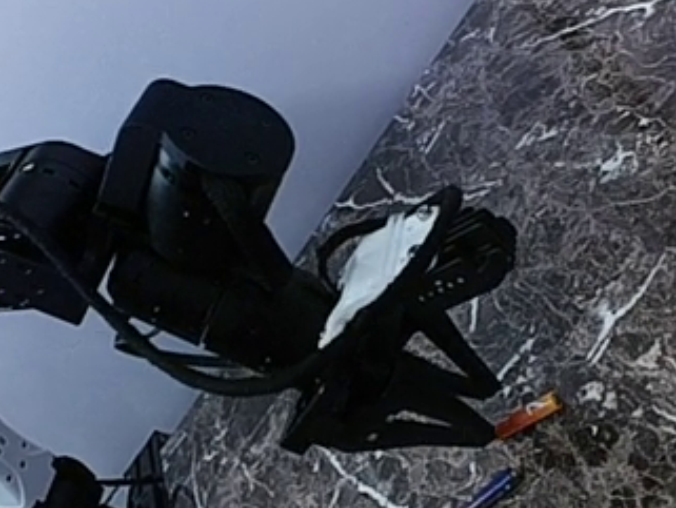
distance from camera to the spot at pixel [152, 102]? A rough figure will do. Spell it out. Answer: two hundred seventy-nine millimetres
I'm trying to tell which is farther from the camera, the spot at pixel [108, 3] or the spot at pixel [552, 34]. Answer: the spot at pixel [108, 3]
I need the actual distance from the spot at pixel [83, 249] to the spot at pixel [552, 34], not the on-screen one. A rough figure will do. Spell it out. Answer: four hundred sixty millimetres
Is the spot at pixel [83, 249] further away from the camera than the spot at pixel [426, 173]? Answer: no
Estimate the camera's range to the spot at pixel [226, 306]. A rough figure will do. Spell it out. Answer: three hundred twenty-seven millimetres
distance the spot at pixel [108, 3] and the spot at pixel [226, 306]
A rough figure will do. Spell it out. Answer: five hundred forty millimetres
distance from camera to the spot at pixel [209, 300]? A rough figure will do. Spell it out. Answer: three hundred twenty-eight millimetres
